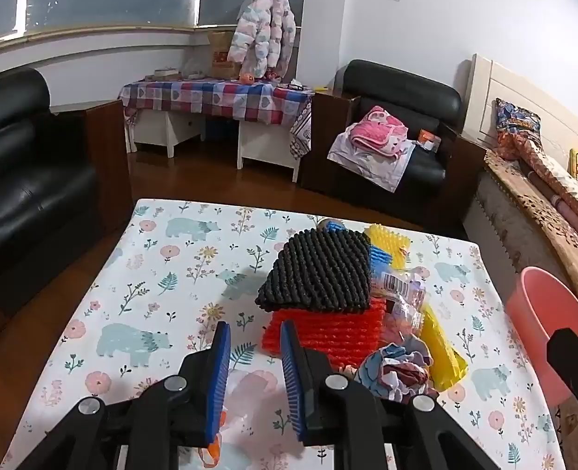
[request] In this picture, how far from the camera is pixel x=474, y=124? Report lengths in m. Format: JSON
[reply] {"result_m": 1.531}
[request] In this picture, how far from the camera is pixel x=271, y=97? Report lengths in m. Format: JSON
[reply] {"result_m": 1.388}
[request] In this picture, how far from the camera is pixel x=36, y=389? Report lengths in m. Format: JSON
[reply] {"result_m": 0.132}
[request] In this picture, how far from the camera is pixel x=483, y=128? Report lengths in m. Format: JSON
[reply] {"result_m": 1.513}
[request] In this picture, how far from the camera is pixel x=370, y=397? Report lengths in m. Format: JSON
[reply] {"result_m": 0.067}
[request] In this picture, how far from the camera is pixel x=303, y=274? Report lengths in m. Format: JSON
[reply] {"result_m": 0.212}
